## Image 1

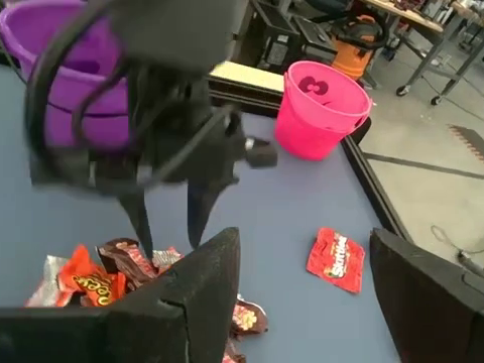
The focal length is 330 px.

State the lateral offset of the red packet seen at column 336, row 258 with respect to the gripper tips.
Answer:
6.7 centimetres right.
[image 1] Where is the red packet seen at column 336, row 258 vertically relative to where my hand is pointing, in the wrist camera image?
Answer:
18.4 centimetres down.
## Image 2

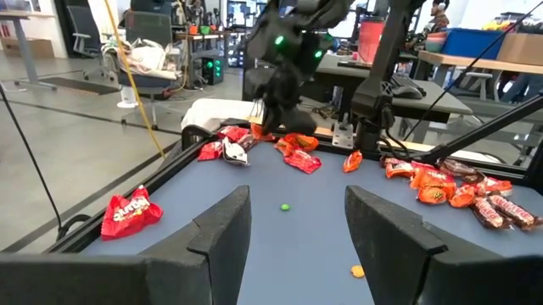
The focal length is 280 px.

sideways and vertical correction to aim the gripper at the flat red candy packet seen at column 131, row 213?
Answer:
20.5 centimetres left and 14.7 centimetres down.
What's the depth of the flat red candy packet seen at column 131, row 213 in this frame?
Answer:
Approximately 37.4 centimetres.
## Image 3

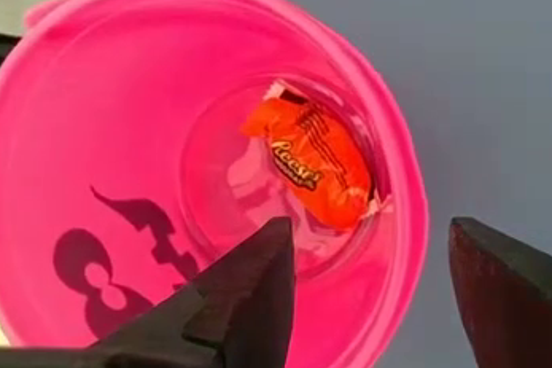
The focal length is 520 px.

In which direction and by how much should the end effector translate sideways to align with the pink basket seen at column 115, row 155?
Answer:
10.2 centimetres left.
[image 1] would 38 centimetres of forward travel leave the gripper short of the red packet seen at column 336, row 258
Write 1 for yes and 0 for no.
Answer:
0
